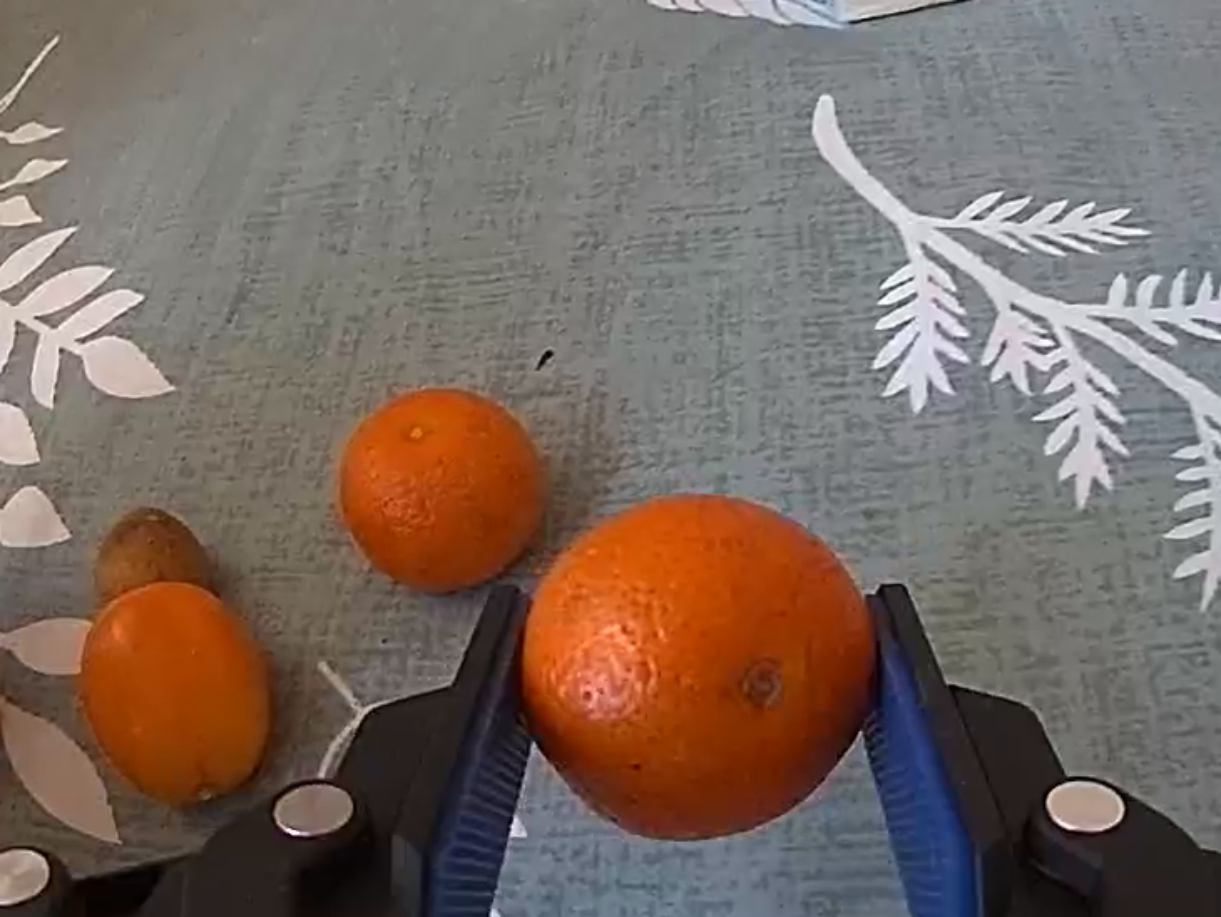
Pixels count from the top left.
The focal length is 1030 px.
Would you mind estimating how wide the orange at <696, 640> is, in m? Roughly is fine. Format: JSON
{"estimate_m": 0.04}
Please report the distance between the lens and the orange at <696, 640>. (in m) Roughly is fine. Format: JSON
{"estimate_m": 0.10}
